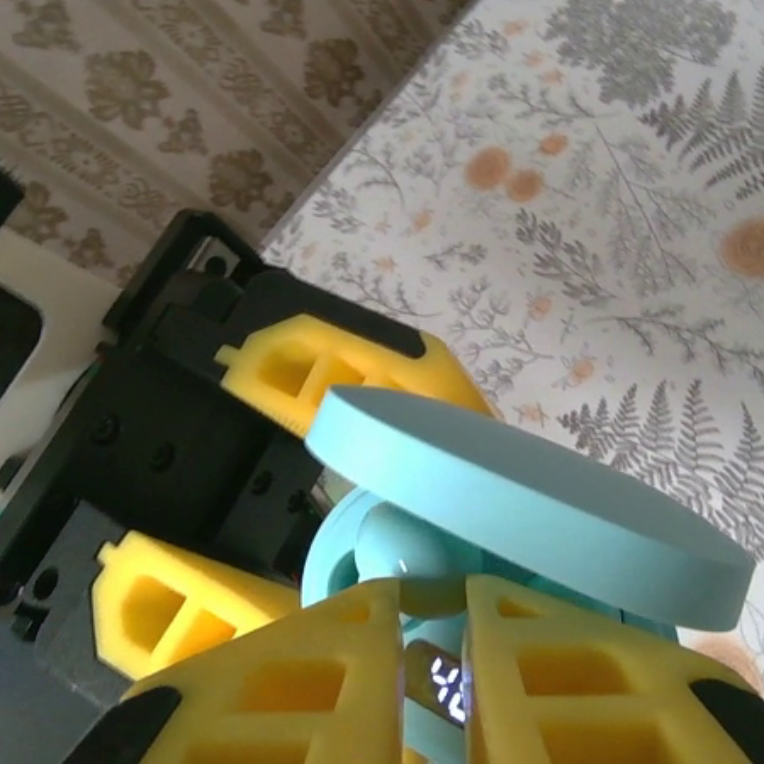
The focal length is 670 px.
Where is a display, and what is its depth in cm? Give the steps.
Position in the image: (432, 671)
Edges: (432, 644), (436, 714)
Span in pixels = √((436 − 432)² + (714 − 644)²) = 70 px
Actual span ≈ 1.1 cm
Depth = focal length × actual span / span in pixels = 670 × 1.1 / 70 = 10.5 cm
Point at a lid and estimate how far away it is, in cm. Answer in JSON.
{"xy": [583, 525], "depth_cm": 8.0}
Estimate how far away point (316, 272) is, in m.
0.590
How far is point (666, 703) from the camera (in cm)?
5.9
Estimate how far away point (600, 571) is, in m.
0.080
